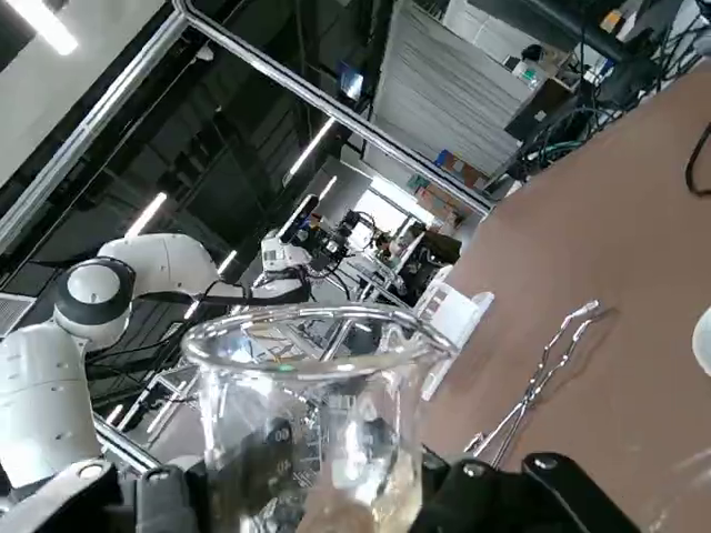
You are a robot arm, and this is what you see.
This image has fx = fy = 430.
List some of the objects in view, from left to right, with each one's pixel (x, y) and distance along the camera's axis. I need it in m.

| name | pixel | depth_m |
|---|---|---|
| white round object | [90, 283] | 0.529 |
| metal tongs | [542, 373] | 0.440 |

